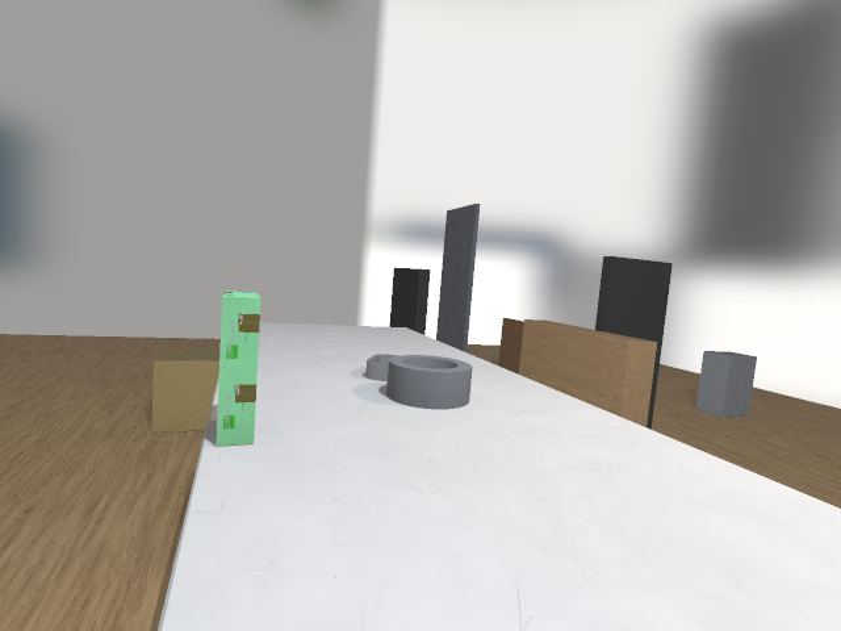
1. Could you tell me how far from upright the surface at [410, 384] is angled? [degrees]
0
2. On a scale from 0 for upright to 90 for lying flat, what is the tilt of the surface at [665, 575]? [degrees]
90
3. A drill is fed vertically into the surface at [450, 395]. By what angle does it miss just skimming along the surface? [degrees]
0
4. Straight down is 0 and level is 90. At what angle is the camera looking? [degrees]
85
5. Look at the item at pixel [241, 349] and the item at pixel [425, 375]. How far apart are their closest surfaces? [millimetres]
187
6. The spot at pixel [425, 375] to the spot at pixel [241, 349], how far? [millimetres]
240
